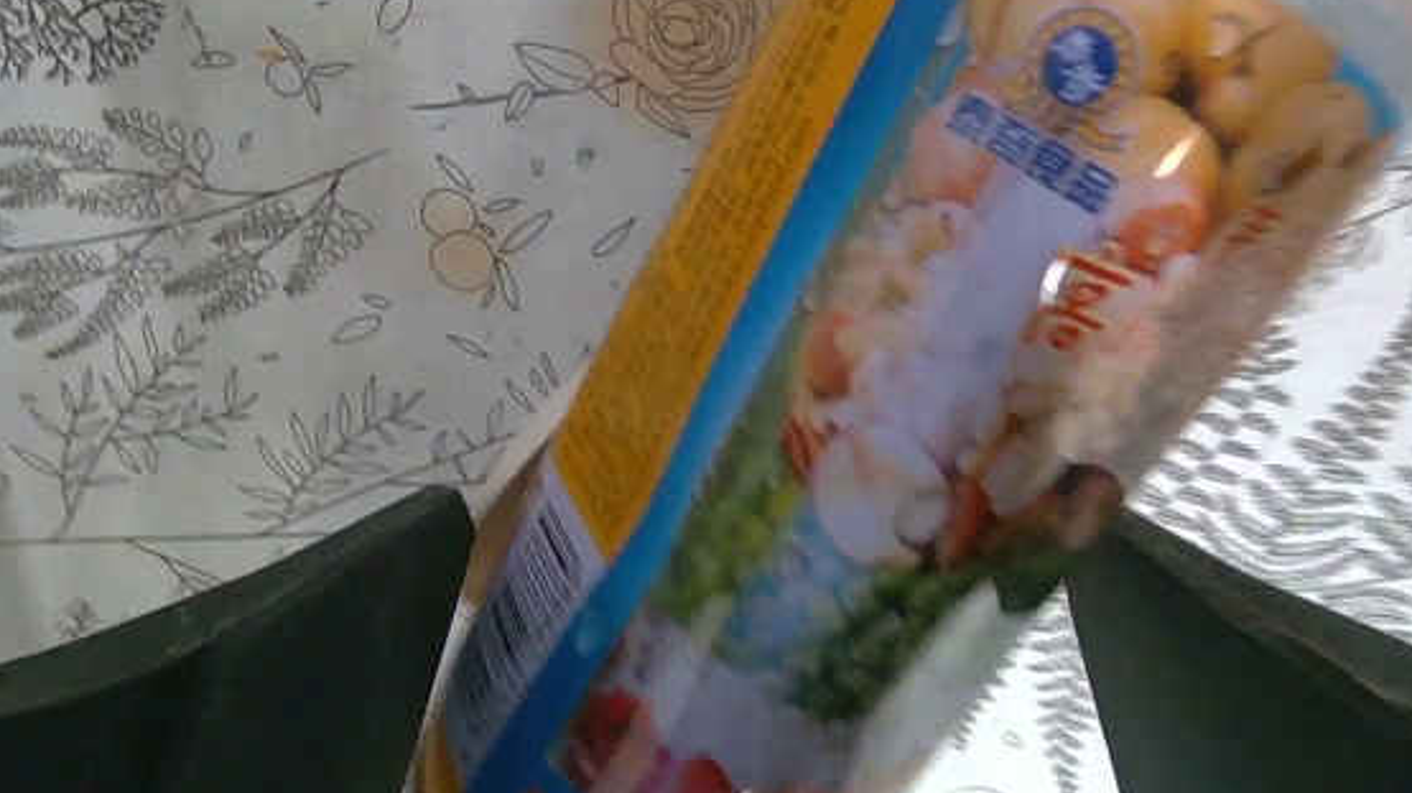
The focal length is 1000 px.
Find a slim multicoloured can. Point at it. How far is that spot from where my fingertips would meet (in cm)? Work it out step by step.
Where the fingertips would meet: pixel (752, 509), depth ≈ 14.9 cm
Slim multicoloured can: pixel (926, 401), depth ≈ 8.9 cm
Ahead = object depth − fingertip depth = 8.9 − 14.9 = -6.0 cm
Right of the fingertips ≈ 1.7 cm
Down from the fingertips ≈ -1.7 cm
Distance = √(ahead² + right² + down²) = √((-6.0)² + 1.7² + (-1.7)²) = 6.5 cm
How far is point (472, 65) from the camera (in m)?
0.14
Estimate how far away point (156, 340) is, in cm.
16.1
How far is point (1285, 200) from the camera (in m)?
0.09
